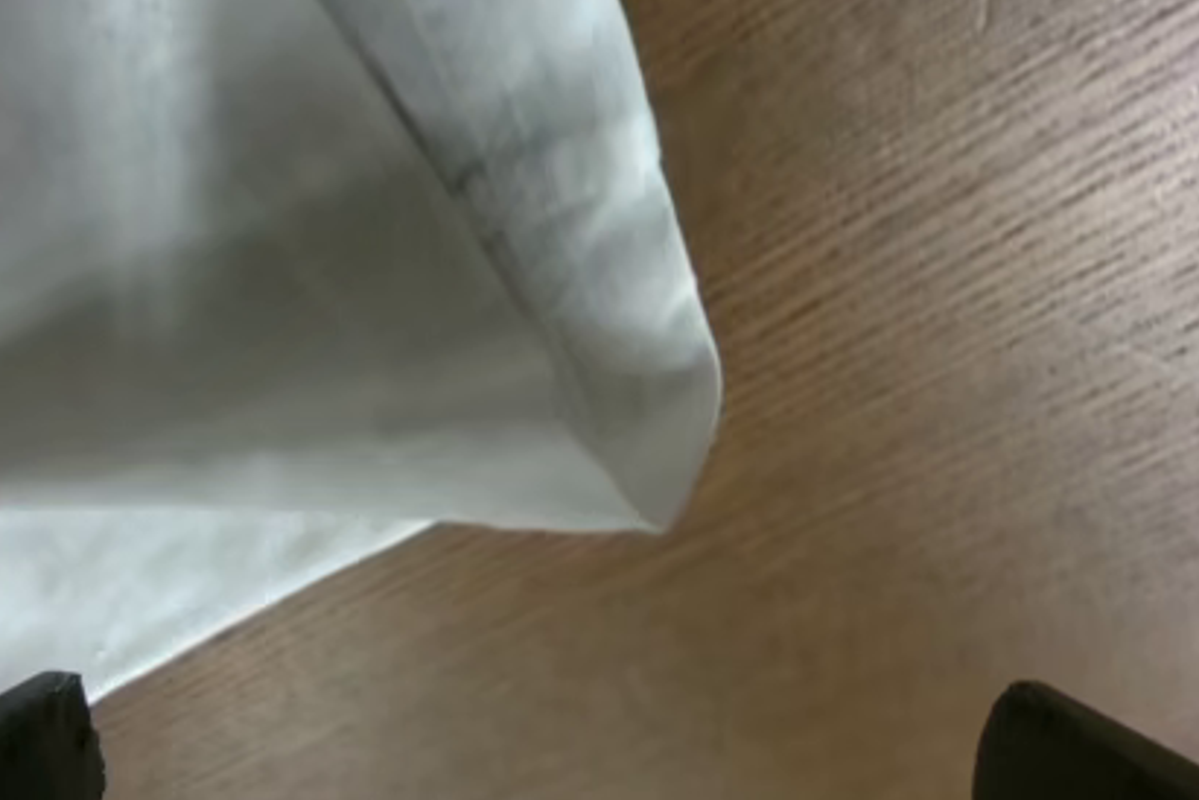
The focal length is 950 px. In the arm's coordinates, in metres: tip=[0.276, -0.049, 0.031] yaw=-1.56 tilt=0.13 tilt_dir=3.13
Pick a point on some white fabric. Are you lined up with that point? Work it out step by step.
White fabric: pixel (153, 281)
Spot straight below the gripper: (538, 469)
Gap right in the image ≈ -0.048 m
Gap up in the image ≈ 0.029 m
Image right, in the arm's axes = (cos(yaw), sin(yaw)) = (cos(-1.56), sin(-1.56)) = (0.011, -1.000)
Image up, in the arm's axes = (-sin(yaw), cos(yaw)) = (1.000, 0.011)
Move = gap right × image right + gap up × image up = -0.048 × (0.011, -1.000) + 0.029 × (1.000, 0.011) = (0.028, 0.048) m
Target = tip + move = (0.276, -0.049) + (0.028, 0.048) = (0.304, -0.001) m
Distance to move = √(0.028² + 0.048²) = 0.056 m
Lined up (within 0.02 m)? 0.056 ≥ 0.02, so no
